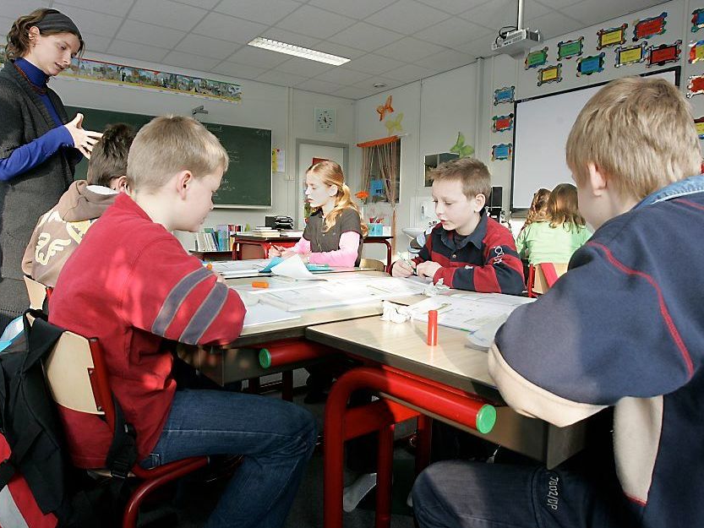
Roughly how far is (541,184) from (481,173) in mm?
3082

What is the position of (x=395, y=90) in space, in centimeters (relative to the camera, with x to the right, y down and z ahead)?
(54, -218, 615)

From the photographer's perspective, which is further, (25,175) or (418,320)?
(25,175)

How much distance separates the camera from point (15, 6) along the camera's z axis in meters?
3.76

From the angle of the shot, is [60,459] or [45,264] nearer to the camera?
[60,459]

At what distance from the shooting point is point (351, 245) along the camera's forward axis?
2.56 m

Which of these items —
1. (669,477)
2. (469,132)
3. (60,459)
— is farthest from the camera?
(469,132)

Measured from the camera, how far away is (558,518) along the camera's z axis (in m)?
0.76

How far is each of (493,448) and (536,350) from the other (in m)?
1.34

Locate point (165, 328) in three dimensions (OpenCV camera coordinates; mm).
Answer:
(-335, 115, 854)

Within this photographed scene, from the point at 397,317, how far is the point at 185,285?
1.47 feet

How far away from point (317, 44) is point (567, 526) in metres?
4.79

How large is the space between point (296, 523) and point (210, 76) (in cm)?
535

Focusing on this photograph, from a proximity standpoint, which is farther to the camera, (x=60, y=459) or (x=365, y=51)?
(x=365, y=51)

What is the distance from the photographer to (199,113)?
18.1ft

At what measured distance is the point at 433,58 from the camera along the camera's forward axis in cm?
510

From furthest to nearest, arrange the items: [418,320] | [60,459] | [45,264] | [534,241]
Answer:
1. [534,241]
2. [45,264]
3. [418,320]
4. [60,459]

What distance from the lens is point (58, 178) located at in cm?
162

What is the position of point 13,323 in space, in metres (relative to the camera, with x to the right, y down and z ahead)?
(-0.93, 0.16, 1.29)

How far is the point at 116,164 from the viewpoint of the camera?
156 centimetres

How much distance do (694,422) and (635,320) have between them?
0.54 feet

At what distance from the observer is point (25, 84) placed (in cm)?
157

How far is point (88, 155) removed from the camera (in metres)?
1.57
